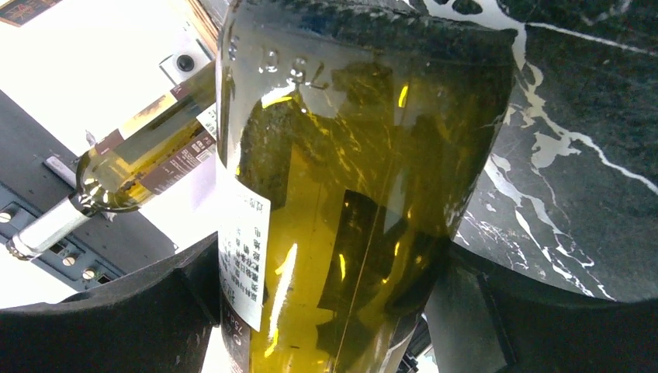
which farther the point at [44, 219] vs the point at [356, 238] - The point at [44, 219].
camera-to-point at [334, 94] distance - 0.066 meters.
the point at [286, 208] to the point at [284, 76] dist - 0.029 meters.
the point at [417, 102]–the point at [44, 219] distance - 0.377 meters.
